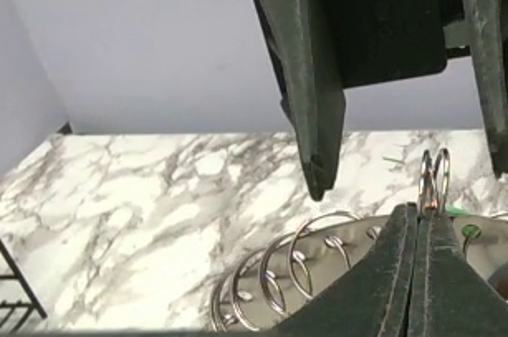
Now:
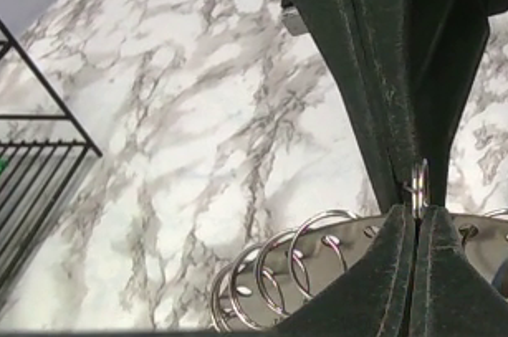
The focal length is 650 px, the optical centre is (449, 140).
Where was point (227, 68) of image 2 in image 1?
[184, 227]
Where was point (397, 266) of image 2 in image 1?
on the gripper
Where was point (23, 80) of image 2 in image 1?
out of view
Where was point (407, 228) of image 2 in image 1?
on the gripper
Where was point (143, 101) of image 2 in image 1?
[95, 261]
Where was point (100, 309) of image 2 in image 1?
out of view
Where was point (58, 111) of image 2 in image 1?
[7, 271]
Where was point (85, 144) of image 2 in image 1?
[30, 305]
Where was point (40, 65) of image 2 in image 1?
out of view
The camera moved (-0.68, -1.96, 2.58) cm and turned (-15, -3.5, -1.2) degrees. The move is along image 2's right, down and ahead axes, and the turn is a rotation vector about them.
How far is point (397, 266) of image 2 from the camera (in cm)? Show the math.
Match in image 1: it moves with the camera, so can't triangulate
Depth ≈ 10.4 cm
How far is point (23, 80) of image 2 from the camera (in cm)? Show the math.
Match in image 1: out of view, so can't triangulate
Depth ≈ 71.6 cm
